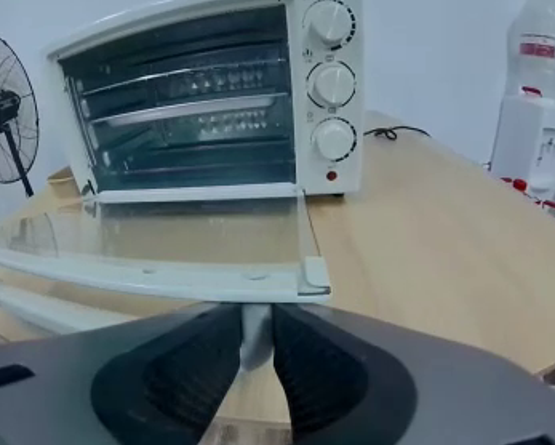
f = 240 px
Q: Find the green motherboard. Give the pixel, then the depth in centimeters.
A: The camera can't see the green motherboard from here.
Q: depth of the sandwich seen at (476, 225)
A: This image doesn't seem to have a sandwich in it.
Q: How far away does point (183, 87) sit from the point where this was shot?
A: The range from the camera to point (183, 87) is 26.3cm.
Q: which one is more distant the oven seen at (203, 88) or point (464, 309)
A: Ranking the oven seen at (203, 88) and point (464, 309) by depth, the farther comes out as the oven seen at (203, 88).
